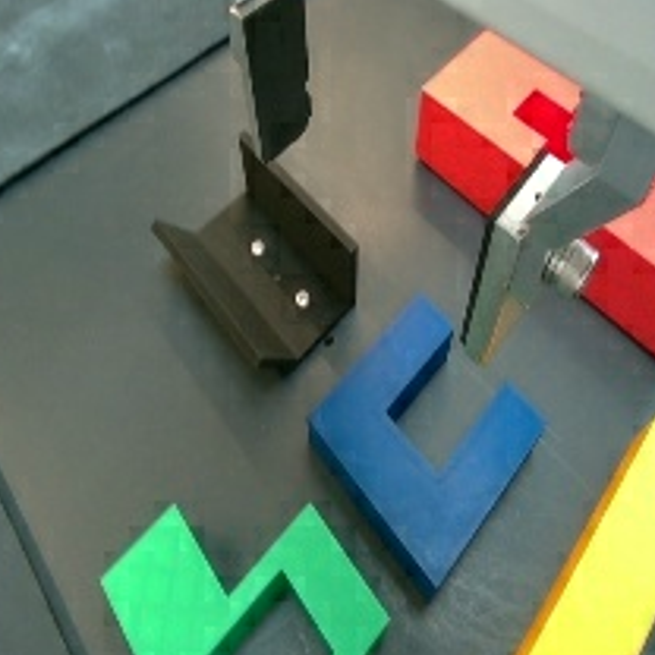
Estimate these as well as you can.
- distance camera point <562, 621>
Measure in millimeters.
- about 229 millimeters
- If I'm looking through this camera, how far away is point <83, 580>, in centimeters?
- about 28.2 centimeters
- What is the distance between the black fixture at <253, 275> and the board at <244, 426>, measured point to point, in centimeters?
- about 8.8 centimeters
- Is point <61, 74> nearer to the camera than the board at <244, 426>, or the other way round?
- the board at <244, 426>
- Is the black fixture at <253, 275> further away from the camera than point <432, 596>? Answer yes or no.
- yes
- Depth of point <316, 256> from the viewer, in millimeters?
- about 354 millimeters
